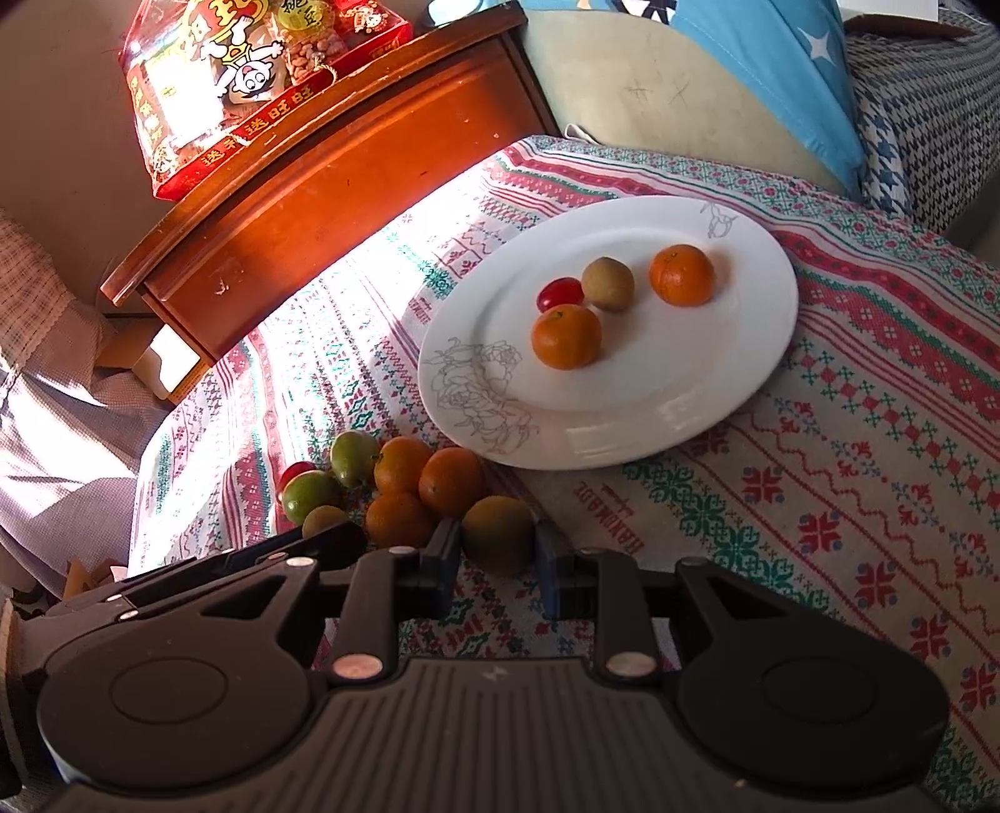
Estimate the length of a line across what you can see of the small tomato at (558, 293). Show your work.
Actual span ≈ 2.4 cm
Endpoints: (537, 298), (582, 289)
Span in the image = √((582 - 537)² + (298 - 289)²) = 46 px
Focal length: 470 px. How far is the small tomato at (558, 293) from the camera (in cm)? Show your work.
Depth = focal length · actual span / span in the image = 470 · 2.4 / 46 = 24.5 cm
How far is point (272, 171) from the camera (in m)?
0.344
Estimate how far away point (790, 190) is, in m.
0.218
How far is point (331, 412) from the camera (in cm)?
29.1
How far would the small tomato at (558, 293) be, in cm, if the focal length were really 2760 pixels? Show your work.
Depth = focal length · actual span / span in the image = 2760 · 2.4 / 46 = 144.0 cm
